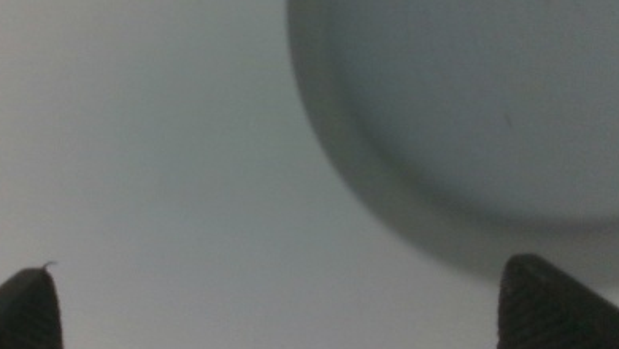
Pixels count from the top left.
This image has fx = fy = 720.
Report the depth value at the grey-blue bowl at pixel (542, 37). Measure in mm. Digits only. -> 249
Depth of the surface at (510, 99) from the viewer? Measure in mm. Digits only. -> 252
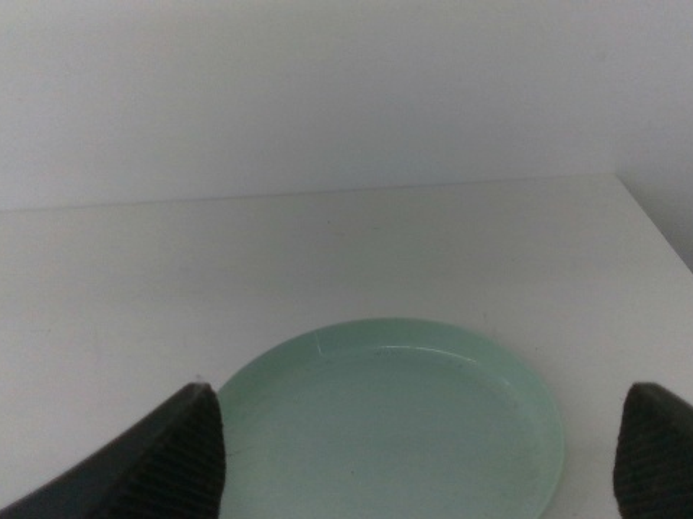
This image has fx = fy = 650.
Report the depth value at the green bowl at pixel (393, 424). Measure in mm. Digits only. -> 361
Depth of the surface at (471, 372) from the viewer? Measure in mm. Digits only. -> 387
